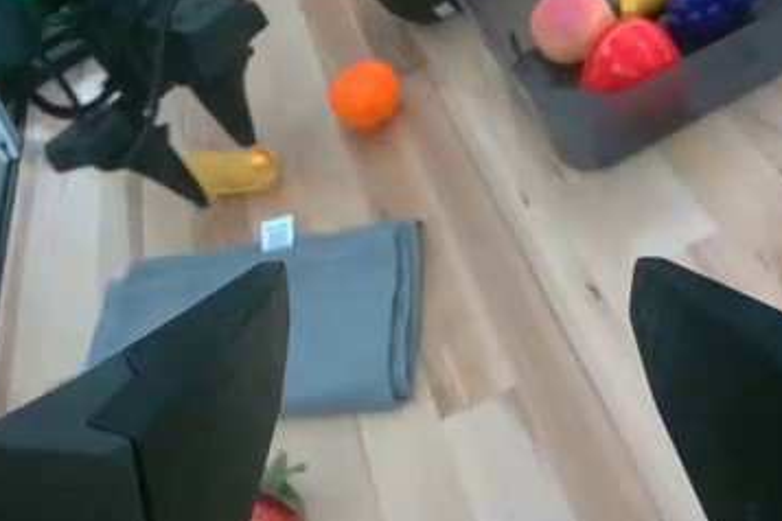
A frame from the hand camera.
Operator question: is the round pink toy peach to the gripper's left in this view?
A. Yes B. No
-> B
